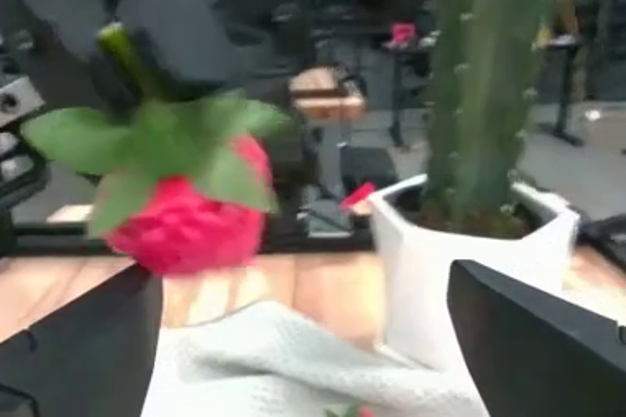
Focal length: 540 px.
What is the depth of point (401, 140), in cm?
433.1
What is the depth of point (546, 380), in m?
0.076
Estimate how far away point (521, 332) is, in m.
0.081
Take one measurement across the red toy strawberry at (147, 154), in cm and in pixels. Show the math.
Physical span ≈ 4.2 cm
Edge pixels: (61, 109), (263, 215)
Apparent span = √((263 - 61)² + (215 - 109)²) = 228 px
